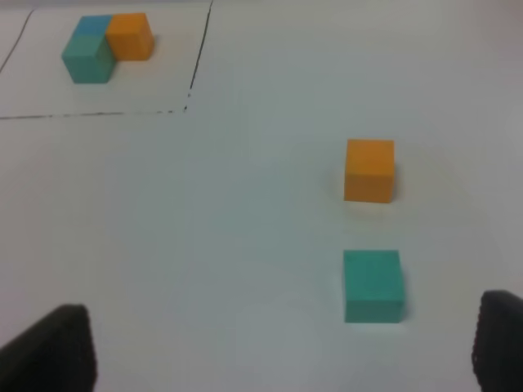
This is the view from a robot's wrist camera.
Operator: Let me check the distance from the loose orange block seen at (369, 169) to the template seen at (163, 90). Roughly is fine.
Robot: Approximately 26 cm.
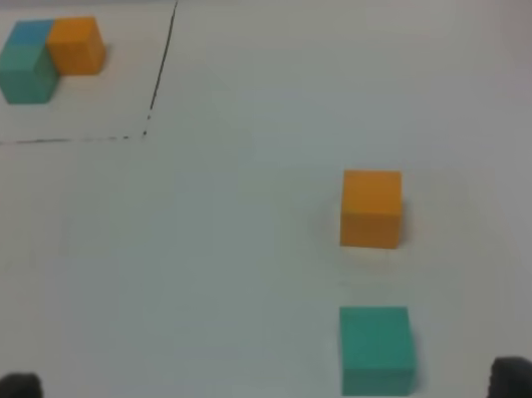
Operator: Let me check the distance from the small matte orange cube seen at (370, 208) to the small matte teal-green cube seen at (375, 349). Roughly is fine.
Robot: Approximately 11 cm.
